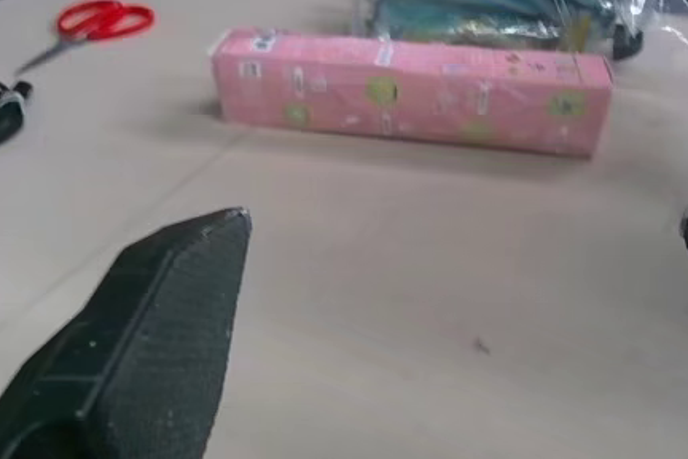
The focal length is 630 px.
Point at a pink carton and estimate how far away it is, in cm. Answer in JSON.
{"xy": [527, 99], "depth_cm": 39.5}
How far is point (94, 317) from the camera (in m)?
0.066
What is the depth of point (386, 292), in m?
0.300
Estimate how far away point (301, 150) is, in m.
0.410
